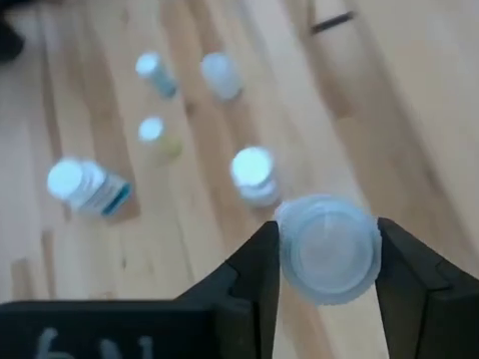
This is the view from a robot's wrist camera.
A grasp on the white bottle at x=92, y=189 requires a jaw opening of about 55 mm.
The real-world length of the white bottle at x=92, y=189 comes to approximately 84 mm.
